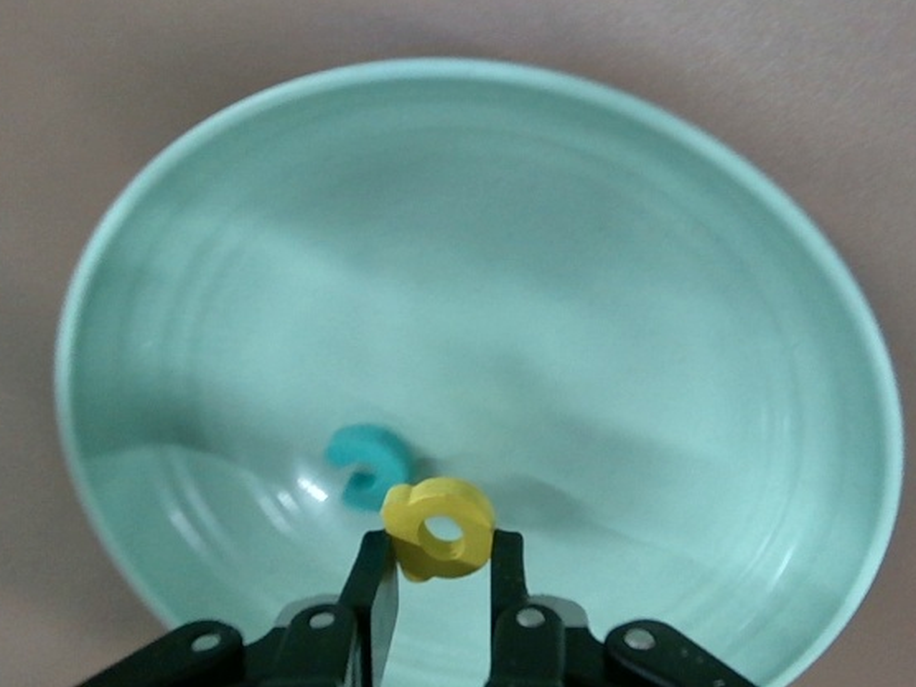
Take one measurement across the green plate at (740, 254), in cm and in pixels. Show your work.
Actual size ≈ 18.3 cm
Edges: (61, 318), (900, 405)
Apparent size = √((900 − 61)² + (405 − 318)²) = 843 px
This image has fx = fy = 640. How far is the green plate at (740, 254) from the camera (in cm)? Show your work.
Distance = focal length × actual size / apparent size = 640 × 18.3 / 843 = 13.9 cm
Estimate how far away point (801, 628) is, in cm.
15.7
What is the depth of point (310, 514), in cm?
18.7
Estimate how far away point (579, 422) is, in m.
0.164
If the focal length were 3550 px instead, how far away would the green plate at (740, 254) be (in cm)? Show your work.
Distance = focal length × actual size / apparent size = 3550 × 18.3 / 843 = 77.1 cm
